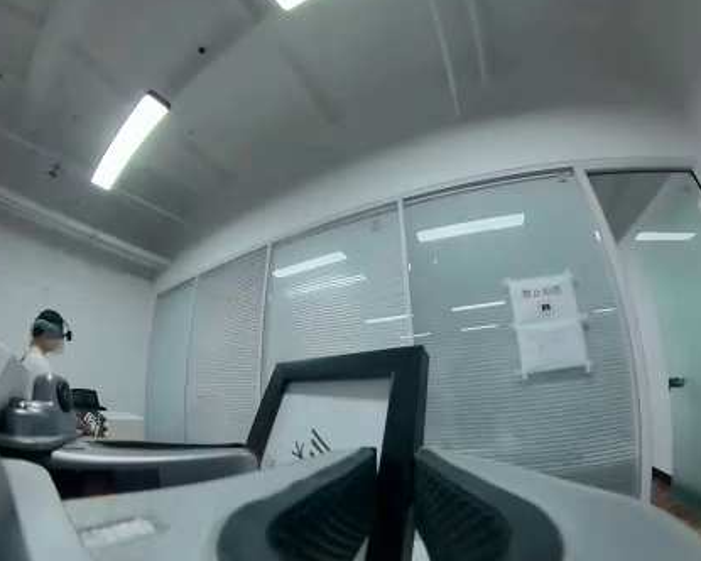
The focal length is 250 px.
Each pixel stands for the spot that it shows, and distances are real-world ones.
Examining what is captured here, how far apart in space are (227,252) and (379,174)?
1.648m

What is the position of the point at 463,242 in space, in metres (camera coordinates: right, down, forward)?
(0.631, -0.230, 1.367)

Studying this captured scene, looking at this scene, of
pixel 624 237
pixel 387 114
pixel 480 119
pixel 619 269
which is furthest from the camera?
pixel 387 114

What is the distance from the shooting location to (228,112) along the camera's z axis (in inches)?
91.55

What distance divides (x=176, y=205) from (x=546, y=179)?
3.977 m

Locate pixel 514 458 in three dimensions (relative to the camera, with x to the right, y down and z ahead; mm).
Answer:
(745, 812, 850)

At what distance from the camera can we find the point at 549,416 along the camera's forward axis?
2.773ft

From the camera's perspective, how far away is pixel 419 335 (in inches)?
51.24

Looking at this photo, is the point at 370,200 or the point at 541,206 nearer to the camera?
the point at 541,206

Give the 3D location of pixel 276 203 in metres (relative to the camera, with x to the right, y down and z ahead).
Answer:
(-0.691, -0.717, 2.386)

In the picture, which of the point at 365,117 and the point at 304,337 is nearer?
the point at 304,337

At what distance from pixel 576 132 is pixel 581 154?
21.7cm

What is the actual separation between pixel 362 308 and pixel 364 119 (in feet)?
5.791

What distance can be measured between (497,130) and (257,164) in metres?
2.427

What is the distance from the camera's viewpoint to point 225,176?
2.957 meters

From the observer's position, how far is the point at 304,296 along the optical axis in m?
1.801

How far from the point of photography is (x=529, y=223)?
1.214 metres

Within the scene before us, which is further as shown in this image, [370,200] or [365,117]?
[365,117]

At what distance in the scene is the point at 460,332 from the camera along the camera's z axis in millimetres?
1202

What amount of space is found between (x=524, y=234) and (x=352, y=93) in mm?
1975

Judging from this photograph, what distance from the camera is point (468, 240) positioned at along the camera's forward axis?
1355 millimetres

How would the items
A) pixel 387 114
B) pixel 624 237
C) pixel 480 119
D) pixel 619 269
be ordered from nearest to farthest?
pixel 619 269
pixel 624 237
pixel 480 119
pixel 387 114

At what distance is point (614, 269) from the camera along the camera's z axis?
90.5cm
